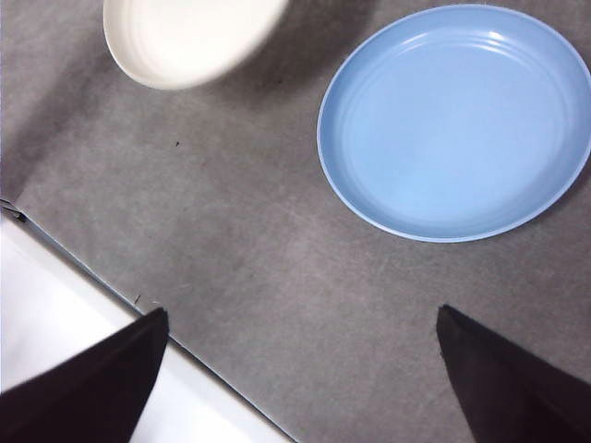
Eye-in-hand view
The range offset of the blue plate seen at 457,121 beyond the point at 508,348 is 244 mm.
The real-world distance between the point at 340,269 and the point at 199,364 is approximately 143 mm.
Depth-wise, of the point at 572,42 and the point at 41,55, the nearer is the point at 572,42.
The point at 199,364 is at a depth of 350 mm.
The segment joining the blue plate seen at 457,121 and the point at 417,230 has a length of 99 mm.
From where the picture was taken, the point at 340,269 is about 333 mm away.
